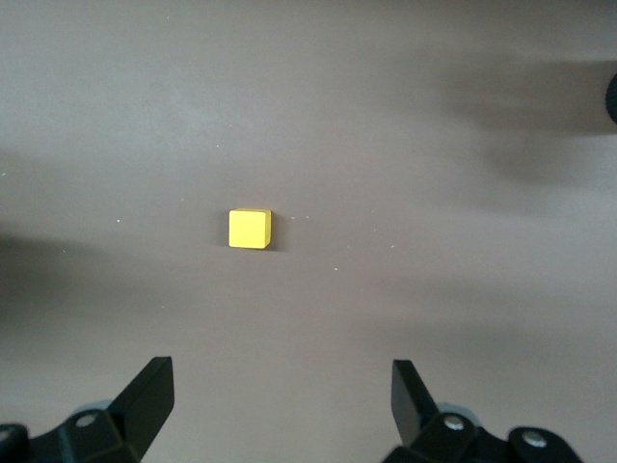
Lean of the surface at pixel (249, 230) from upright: 87°
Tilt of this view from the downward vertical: 8°
